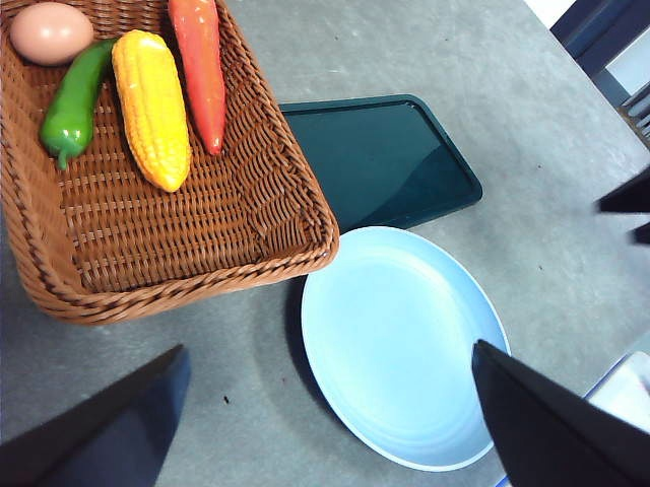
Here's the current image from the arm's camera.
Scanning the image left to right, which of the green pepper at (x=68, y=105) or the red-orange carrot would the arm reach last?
the red-orange carrot
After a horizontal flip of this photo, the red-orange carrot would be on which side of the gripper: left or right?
right
